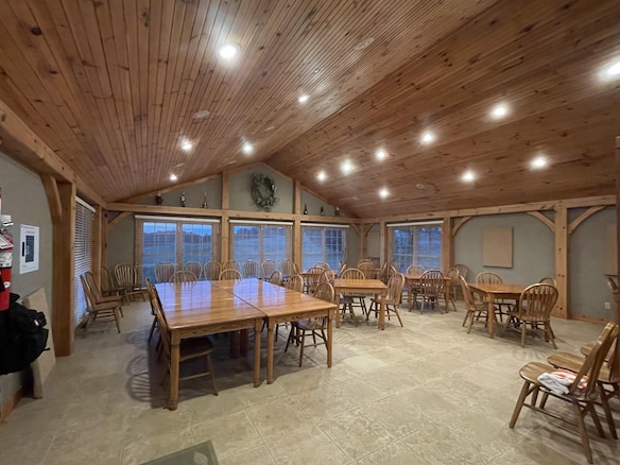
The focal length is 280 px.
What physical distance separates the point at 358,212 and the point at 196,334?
7.86 m

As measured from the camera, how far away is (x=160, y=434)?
6.65ft

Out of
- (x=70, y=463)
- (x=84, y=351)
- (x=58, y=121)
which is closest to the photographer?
(x=70, y=463)

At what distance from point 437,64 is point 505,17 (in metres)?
0.76

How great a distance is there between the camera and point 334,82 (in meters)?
3.37

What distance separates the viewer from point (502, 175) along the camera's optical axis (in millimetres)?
5315

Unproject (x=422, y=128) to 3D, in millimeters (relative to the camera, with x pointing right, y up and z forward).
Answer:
(1827, 1686, 4727)

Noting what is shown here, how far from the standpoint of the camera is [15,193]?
2.46m

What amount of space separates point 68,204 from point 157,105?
6.94ft

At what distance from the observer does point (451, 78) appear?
3.63 meters

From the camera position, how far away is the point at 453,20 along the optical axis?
282 cm

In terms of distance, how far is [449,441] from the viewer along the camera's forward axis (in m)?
2.04

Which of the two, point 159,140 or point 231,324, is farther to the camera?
point 159,140

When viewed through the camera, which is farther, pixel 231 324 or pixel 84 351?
pixel 84 351

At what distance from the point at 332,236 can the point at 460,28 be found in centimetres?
721

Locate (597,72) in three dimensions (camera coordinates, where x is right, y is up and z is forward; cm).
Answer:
(300, 167, 308)

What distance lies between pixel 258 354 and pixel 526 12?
4.07 meters

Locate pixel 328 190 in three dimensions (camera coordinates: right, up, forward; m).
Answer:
(0.55, 1.27, 8.71)

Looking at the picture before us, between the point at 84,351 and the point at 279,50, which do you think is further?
the point at 84,351

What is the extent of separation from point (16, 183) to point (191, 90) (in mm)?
1809

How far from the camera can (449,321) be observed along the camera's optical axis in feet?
17.4

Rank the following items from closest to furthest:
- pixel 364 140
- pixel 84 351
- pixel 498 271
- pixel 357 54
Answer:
pixel 357 54 → pixel 84 351 → pixel 364 140 → pixel 498 271

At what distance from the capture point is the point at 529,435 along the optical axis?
213 cm
